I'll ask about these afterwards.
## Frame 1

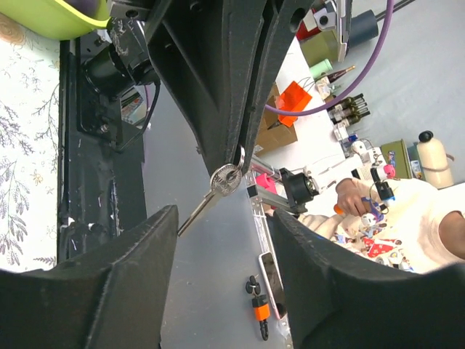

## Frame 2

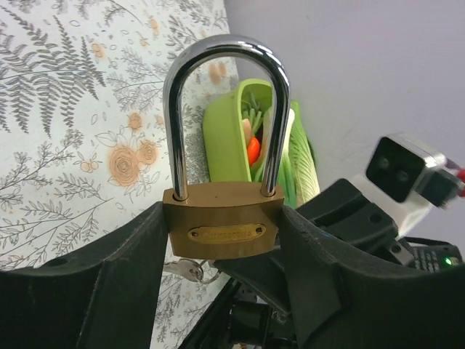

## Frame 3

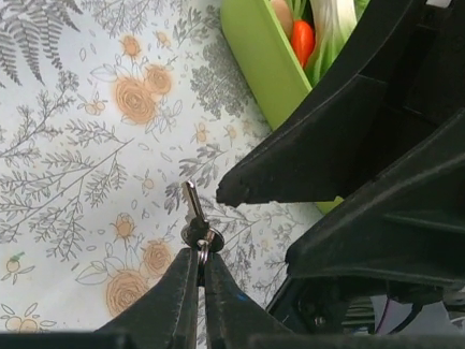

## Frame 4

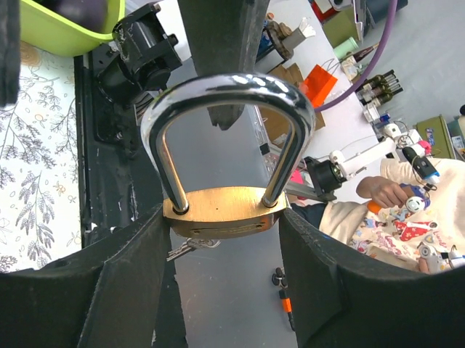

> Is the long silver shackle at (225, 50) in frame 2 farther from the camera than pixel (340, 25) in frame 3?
no
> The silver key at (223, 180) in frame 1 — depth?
~14.0 cm
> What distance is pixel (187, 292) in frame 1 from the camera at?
~43.9 cm
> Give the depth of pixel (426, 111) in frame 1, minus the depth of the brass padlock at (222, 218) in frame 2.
203.4 cm
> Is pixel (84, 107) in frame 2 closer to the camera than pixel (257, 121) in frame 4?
yes
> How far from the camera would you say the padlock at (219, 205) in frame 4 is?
~13.1 cm
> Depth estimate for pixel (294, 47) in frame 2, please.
~58.5 cm
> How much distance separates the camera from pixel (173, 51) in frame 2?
~41.0 cm
